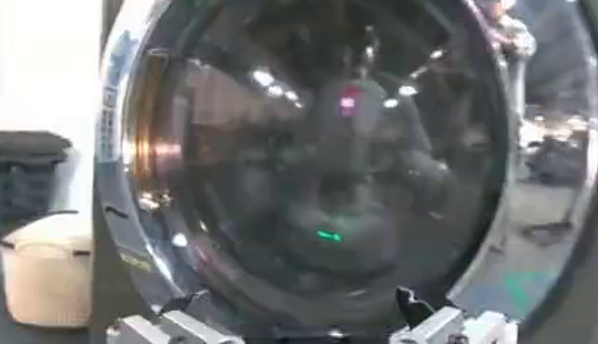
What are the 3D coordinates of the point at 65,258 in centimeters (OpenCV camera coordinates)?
(-53.4, 19.6, 94.2)

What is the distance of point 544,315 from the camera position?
37.0 cm

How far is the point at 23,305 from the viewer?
0.995 metres

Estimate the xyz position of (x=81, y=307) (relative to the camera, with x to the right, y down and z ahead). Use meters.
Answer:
(-0.534, 0.331, 1.008)

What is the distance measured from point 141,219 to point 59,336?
0.767 metres

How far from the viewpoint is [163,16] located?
0.485 m

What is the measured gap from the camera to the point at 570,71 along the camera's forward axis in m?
0.348

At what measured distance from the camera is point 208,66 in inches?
21.04

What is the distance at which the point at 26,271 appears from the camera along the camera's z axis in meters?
0.943

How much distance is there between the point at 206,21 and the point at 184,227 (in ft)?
0.840

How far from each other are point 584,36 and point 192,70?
405mm

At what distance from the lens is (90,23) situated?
1601 millimetres

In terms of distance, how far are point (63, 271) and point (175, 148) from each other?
0.605 m

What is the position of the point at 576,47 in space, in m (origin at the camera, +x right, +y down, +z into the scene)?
(0.217, -0.097, 0.344)

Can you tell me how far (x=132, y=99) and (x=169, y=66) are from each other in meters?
0.062

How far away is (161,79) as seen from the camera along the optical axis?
530 millimetres

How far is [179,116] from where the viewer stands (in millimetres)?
550
